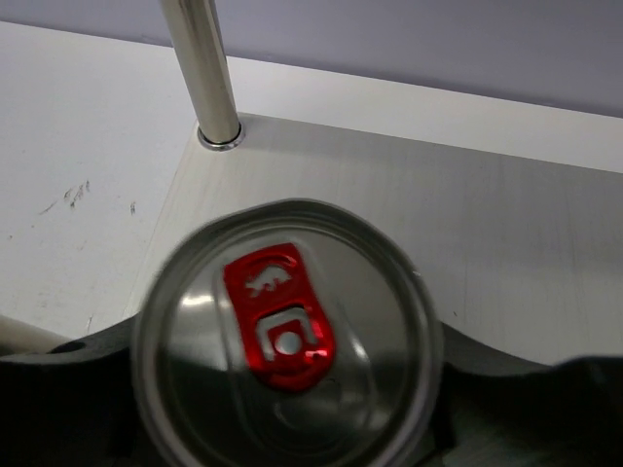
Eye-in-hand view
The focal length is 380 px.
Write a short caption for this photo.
Can with a red pull tab
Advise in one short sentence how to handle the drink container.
Grip it gently around its sides so the thin metal doesn't dent, and avoid pulling the tab.
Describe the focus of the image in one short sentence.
The image is a little soft, with the nearby rim looking blurry.
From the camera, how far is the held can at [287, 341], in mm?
Estimated at 83 millimetres.
